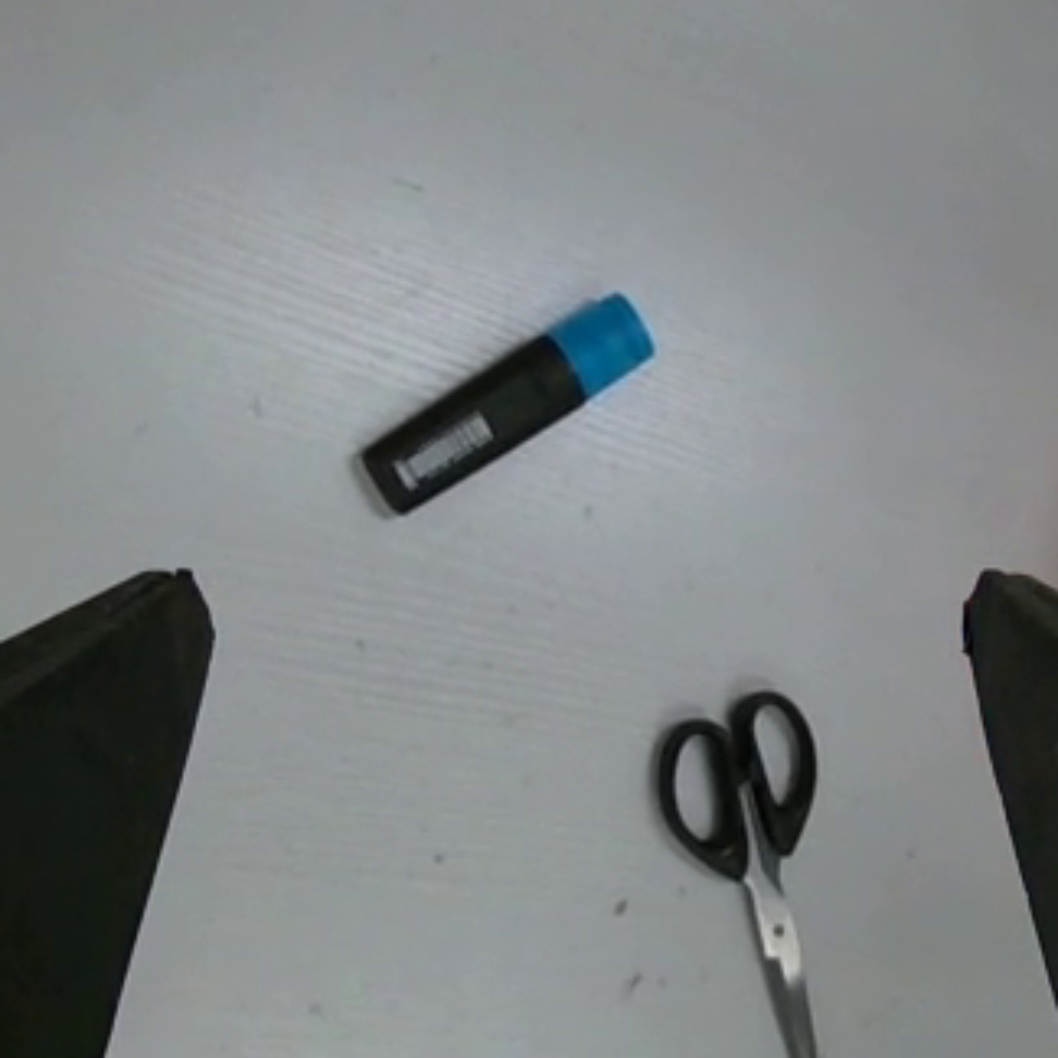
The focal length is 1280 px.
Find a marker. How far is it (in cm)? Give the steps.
Pixel: (507, 406)
Endpoints: (377, 488), (640, 318)
Size in pixels = sqrt((640 - 377)**2 + (488 - 318)**2) = 313 px
Real size ~ 10.6 cm
Depth = focal length * real size / size in pixels = 1280 * 10.6 / 313 = 43.3 cm
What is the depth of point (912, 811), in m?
0.503
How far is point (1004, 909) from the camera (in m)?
0.525
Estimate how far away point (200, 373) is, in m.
0.378
